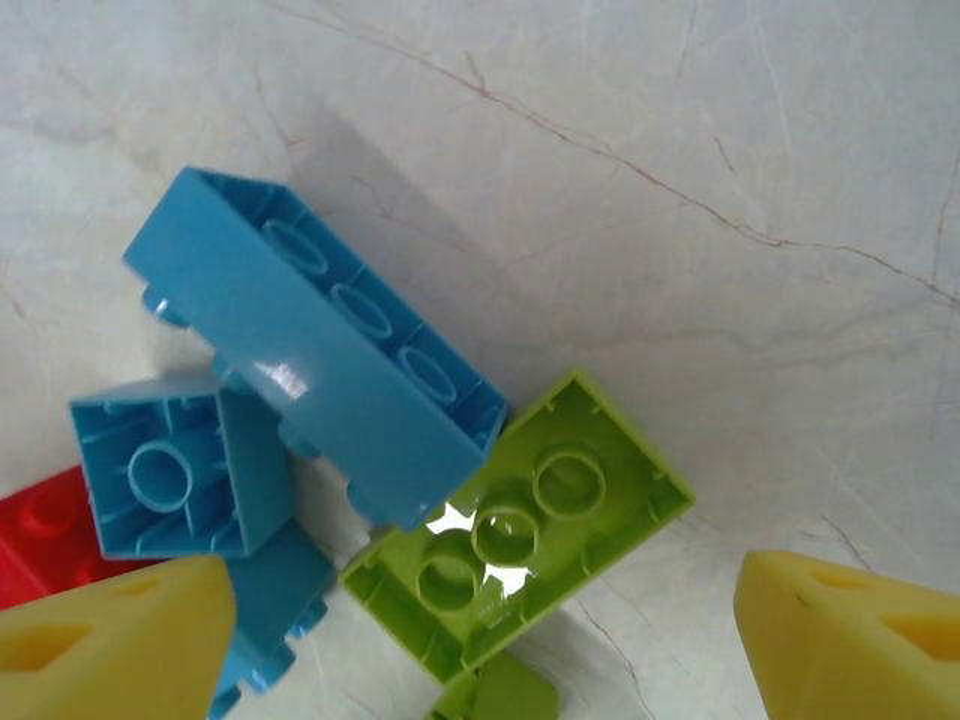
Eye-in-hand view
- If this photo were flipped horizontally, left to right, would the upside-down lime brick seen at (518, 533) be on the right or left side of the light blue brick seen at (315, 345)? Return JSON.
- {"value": "left"}
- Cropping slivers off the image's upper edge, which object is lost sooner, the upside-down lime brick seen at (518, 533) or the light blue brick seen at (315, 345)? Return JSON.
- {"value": "the light blue brick"}
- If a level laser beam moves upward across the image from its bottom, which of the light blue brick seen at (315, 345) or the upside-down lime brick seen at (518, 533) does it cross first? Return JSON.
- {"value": "the upside-down lime brick"}
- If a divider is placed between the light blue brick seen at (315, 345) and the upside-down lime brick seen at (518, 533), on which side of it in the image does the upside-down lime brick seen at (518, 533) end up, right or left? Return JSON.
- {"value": "right"}
